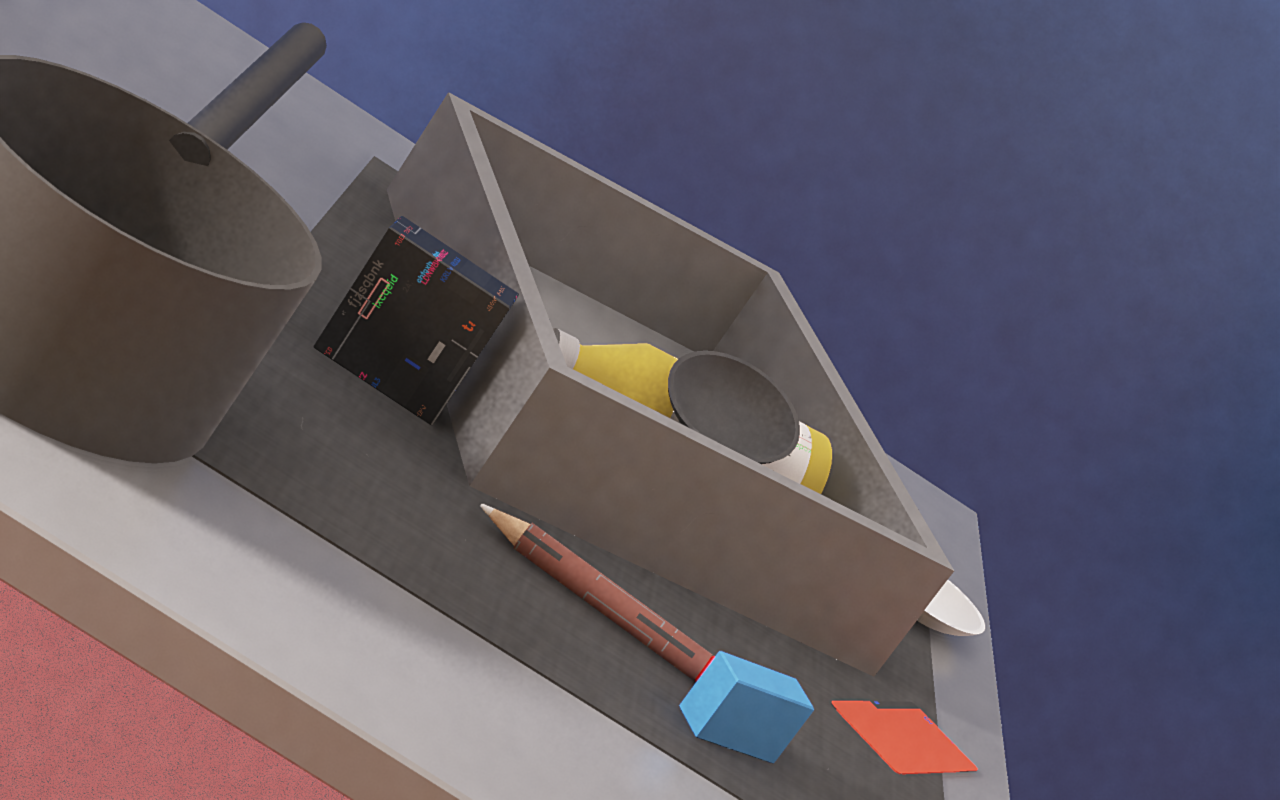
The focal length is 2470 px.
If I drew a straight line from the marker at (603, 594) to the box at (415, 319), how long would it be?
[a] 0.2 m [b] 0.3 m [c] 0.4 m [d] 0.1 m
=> [a] 0.2 m
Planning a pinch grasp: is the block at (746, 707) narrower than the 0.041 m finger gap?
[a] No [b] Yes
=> [a] No
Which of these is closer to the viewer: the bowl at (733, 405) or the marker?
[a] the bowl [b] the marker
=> [b] the marker
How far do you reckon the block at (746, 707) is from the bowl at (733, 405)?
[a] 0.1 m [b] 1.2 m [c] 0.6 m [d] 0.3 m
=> [d] 0.3 m
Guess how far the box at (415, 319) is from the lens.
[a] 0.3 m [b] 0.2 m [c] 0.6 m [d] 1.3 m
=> [d] 1.3 m
